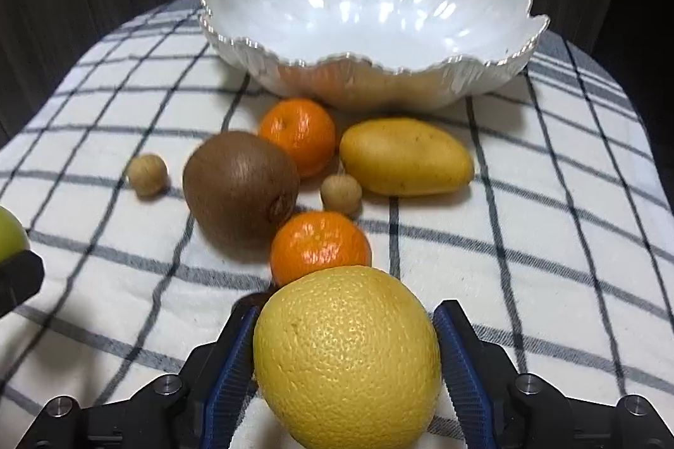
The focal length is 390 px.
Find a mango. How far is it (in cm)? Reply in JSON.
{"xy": [395, 157], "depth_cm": 20.6}
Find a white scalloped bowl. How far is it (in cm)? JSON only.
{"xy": [380, 26], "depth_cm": 35.7}
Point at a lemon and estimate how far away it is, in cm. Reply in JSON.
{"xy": [346, 349], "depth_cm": 8.9}
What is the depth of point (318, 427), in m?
0.085
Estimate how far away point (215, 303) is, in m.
0.180
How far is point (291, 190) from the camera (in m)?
0.185
